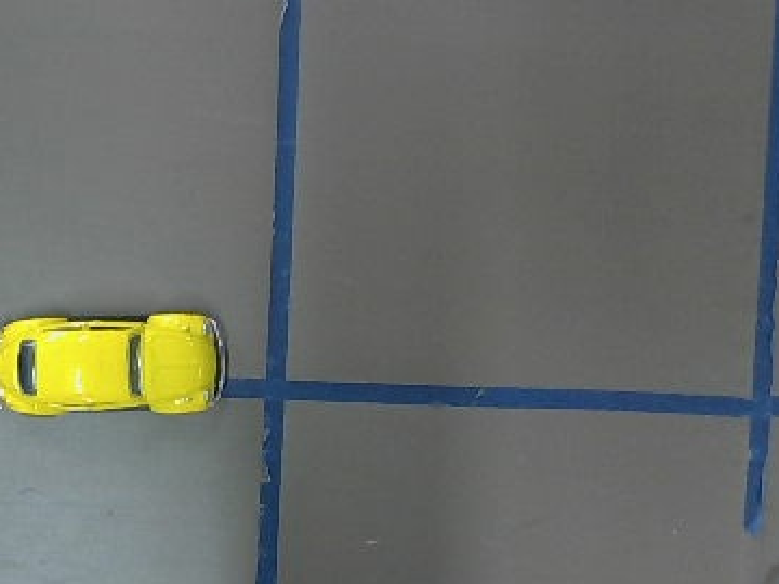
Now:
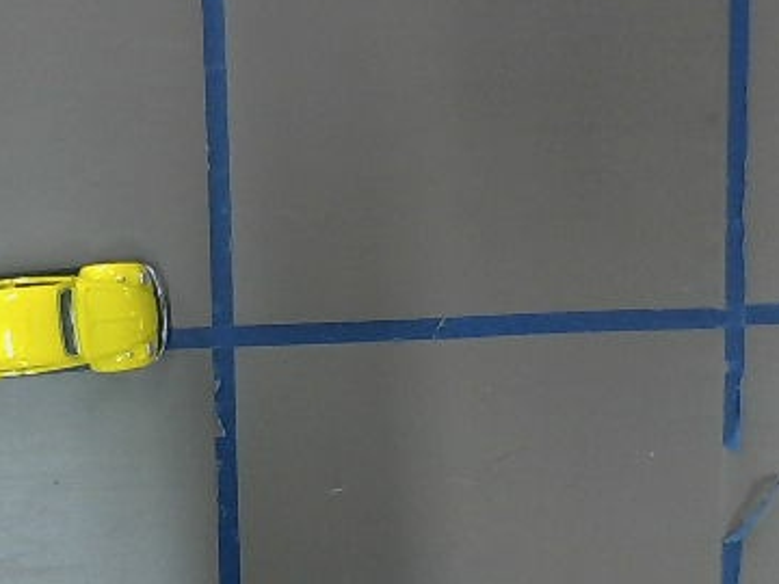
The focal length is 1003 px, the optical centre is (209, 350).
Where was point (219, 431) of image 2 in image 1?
[265, 477]
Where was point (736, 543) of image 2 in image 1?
out of view
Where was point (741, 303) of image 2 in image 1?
[767, 395]
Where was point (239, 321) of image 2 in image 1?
[291, 375]
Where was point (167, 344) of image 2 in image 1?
[223, 392]
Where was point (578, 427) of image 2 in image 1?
[605, 500]
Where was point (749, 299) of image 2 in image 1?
[775, 392]
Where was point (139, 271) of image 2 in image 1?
[202, 323]
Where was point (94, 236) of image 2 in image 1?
[162, 288]
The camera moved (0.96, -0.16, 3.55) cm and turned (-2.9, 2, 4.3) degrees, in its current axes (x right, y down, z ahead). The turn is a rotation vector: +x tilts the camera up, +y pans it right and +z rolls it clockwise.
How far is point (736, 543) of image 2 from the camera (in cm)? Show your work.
Match in image 1: out of view, so can't triangulate
Estimated depth ≈ 48.4 cm
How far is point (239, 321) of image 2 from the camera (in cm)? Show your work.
Match in image 1: (291, 375)
Lens distortion: small
Corrected for the turn = (291, 375) rotated by (2.9, -2, -4.3) degrees = (256, 319)
Parallax in x = 256 - 239 = 17 px
Pixels from centre = 256 - 209 = 47 px
Depth = (focal length * move right - pixels from centre * move ahead) / parallax = (1003 * 0.96 - 47 * 3.55) / 17 = (962.88 - 166.85) / 17 = 796.03 / 17 = 46.8 cm
